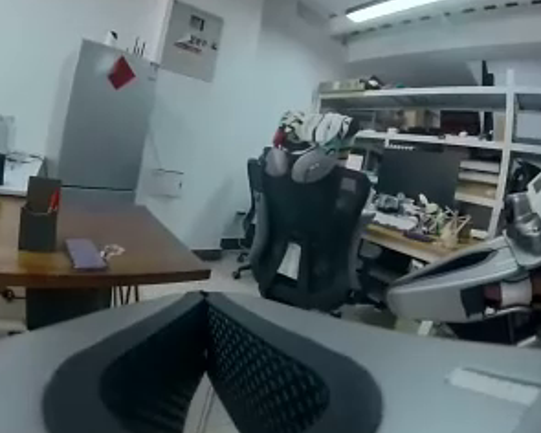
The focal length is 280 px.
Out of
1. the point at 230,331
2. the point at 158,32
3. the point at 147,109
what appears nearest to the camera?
the point at 230,331

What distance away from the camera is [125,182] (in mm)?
1558

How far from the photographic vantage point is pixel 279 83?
2781mm

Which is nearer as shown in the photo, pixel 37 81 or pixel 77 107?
pixel 77 107

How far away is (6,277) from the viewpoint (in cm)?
38.1

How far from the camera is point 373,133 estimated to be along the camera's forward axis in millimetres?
2698

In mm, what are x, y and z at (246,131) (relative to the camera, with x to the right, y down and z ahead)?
(-206, -790, 2494)

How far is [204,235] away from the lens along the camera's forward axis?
2.52 metres

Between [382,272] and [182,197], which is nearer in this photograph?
[182,197]

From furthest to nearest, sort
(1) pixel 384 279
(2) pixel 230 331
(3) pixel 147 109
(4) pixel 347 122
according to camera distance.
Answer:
(1) pixel 384 279
(3) pixel 147 109
(4) pixel 347 122
(2) pixel 230 331

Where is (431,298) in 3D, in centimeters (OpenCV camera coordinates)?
(11.6, 6.1, 19.7)

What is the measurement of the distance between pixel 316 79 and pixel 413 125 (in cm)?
126.4

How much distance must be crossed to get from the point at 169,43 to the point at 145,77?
58.5 centimetres

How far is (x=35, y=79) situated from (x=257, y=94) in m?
2.01

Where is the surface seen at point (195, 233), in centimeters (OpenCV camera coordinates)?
(-66.3, 16.8, 243.9)

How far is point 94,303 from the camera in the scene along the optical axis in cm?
119.9

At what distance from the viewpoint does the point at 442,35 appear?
253.7 centimetres

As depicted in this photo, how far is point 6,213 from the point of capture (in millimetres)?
587

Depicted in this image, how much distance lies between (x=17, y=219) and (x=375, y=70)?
4111 millimetres

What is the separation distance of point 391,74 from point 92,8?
12.012 ft

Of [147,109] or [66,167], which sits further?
[147,109]

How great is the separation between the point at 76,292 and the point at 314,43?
344.8 cm

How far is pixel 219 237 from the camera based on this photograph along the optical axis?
8.699 ft
